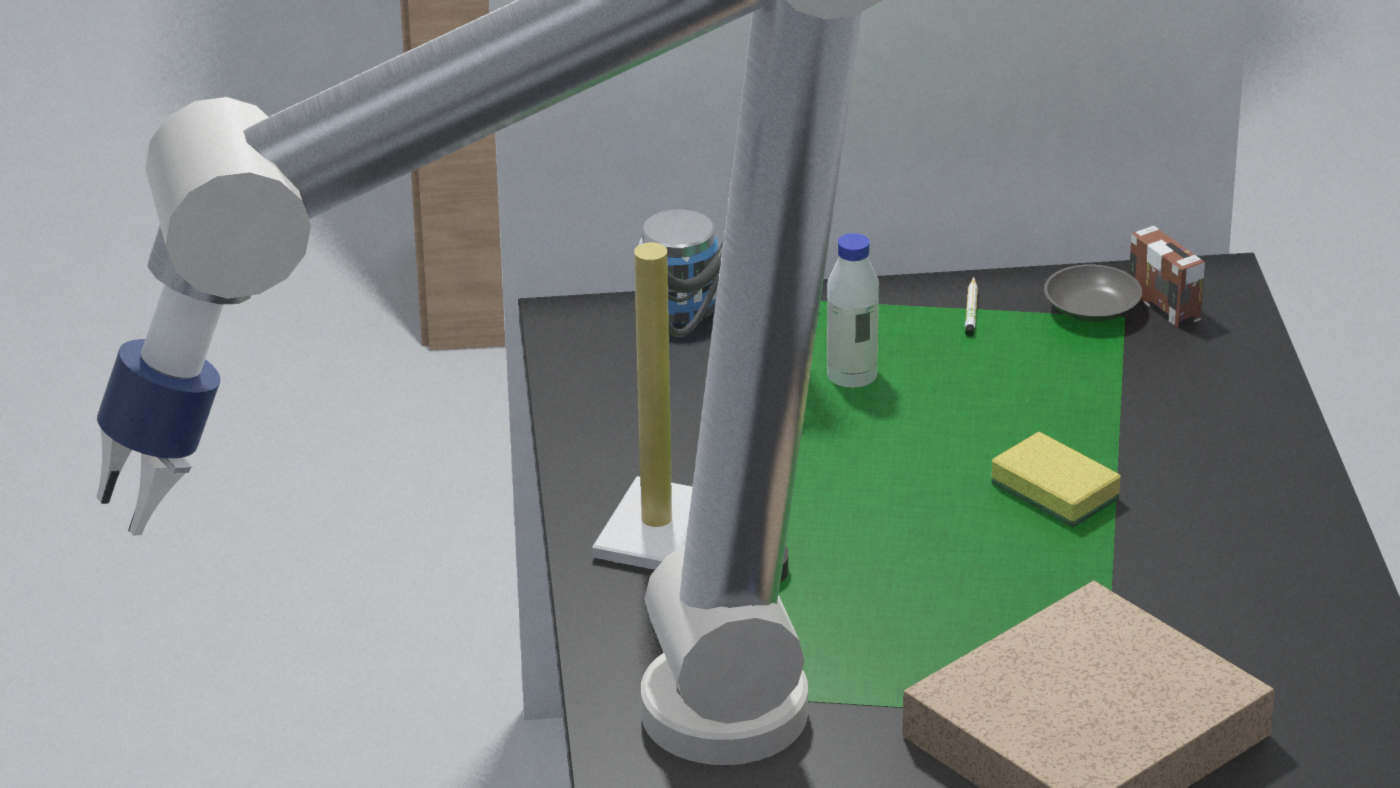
> what is distance between the spot at (1037, 450) and the bottle seen at (852, 315)
0.23 meters
> Which is closer to where the photo was taken from, the spot at (2, 309) or the pencil seen at (971, 309)?
the pencil seen at (971, 309)
> How far back from the lens is the bottle seen at (852, 315)?
3.62 meters
> How far off is the sponge seen at (1055, 479) from whoever took this picture?
3.48 meters
> How far is the box seen at (1088, 703) from me, looking through this camera?
3.17 meters
> For the spot at (17, 734) and the spot at (1037, 450), how much farther from the camera is the first?
0.75 meters
